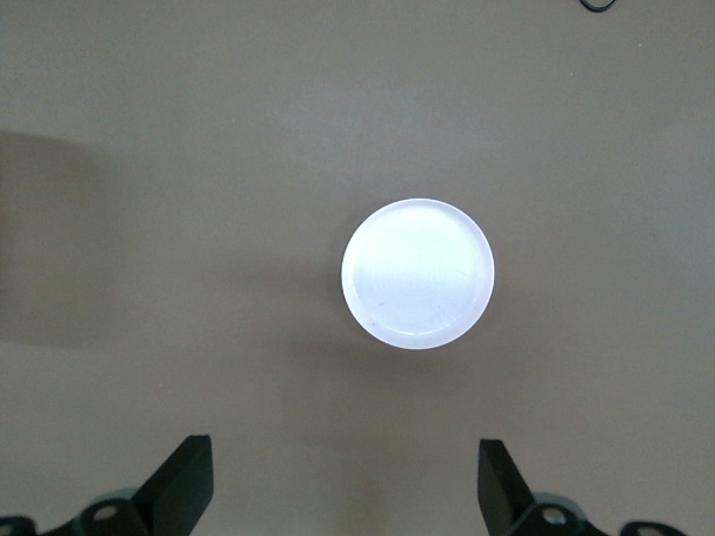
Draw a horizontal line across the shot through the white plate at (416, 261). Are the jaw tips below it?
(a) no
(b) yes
b
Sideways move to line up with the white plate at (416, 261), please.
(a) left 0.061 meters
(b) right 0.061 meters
b
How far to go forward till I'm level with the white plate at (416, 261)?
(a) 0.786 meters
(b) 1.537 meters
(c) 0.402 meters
c
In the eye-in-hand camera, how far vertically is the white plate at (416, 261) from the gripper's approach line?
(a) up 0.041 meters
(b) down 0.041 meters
a
